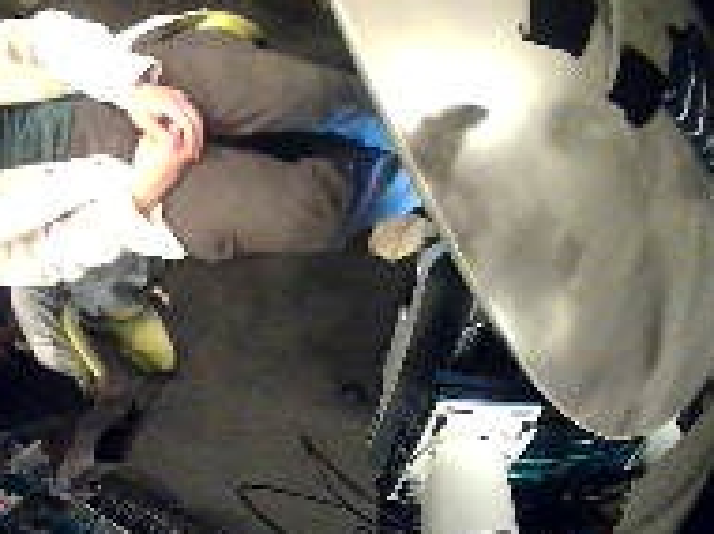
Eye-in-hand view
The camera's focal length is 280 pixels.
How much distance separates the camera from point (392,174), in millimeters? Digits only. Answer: 471
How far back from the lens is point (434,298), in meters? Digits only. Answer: 0.51
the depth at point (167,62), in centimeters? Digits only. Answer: 30
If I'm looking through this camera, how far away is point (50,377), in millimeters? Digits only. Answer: 573
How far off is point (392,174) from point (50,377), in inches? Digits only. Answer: 50
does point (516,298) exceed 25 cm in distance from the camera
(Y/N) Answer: N
